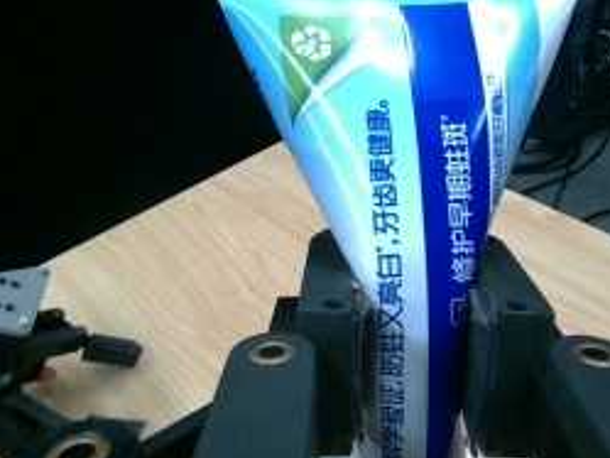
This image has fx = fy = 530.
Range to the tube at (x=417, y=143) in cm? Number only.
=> 8.0
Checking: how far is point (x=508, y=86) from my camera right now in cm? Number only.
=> 8.0
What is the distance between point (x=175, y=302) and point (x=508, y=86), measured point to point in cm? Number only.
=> 43.0
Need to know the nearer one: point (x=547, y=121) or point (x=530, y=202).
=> point (x=530, y=202)
